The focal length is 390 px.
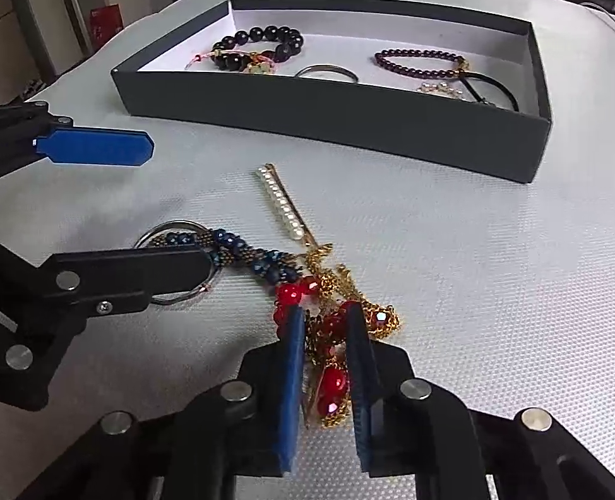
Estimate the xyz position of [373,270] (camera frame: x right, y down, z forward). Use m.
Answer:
(0.028, 0.009, 0.162)

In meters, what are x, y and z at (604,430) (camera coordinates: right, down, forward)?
(0.109, 0.070, 0.101)

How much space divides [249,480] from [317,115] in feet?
0.591

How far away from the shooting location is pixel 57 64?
98.74 inches

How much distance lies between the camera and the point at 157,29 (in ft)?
1.430

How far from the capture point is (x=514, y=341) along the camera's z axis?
0.433 ft

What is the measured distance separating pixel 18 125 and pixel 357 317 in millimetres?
160

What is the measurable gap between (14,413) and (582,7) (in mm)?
764

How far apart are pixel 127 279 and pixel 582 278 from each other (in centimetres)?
18.0

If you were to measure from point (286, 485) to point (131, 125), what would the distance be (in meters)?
0.266

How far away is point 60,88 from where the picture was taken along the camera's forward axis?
368 mm

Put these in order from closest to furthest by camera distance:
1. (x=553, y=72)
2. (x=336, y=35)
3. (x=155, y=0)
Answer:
(x=553, y=72), (x=336, y=35), (x=155, y=0)

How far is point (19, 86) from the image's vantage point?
2.445 metres

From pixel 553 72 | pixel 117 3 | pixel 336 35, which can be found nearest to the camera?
pixel 553 72

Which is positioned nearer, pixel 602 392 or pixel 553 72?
pixel 602 392

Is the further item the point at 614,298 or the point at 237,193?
the point at 237,193

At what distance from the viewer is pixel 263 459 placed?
0.070 metres

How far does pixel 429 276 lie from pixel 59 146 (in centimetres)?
17.6

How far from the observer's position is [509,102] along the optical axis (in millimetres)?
229

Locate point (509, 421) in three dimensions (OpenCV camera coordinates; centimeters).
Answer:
(4.3, 3.8, 7.0)

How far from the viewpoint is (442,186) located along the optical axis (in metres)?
0.188

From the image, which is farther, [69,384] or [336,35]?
[336,35]

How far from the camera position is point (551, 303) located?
0.454ft
